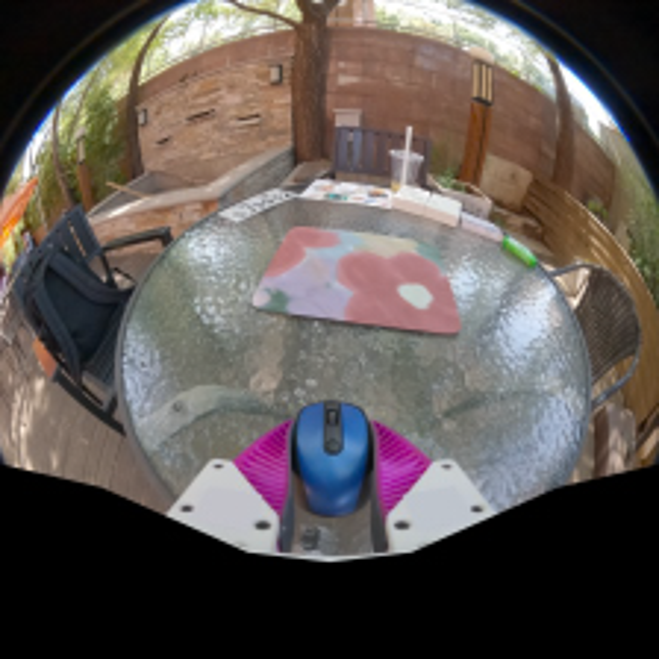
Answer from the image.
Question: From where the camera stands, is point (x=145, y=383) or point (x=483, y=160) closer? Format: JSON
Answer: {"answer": "point (x=145, y=383)"}

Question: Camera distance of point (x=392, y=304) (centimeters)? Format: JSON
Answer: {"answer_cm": 30.5}

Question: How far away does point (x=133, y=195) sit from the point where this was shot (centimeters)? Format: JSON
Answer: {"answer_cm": 237.0}

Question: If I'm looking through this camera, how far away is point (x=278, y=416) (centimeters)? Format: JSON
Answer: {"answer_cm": 21.4}

